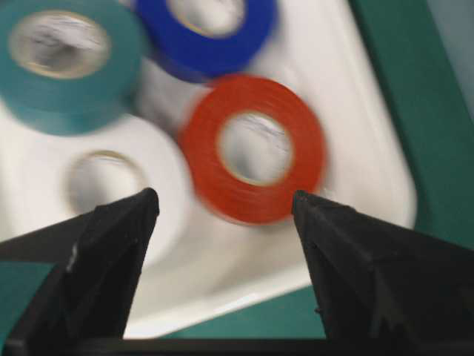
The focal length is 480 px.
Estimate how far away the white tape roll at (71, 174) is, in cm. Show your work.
Physical span ≈ 7.7 cm
Edge pixels: (22, 161), (190, 204)
Span in pixels = √((190 - 22)² + (204 - 161)²) = 173 px
Distance = focal length · physical span / span in pixels = 480 · 7.7 / 173 = 21.4 cm
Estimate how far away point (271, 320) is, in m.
0.251
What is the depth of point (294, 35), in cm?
26.9
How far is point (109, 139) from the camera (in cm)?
22.5
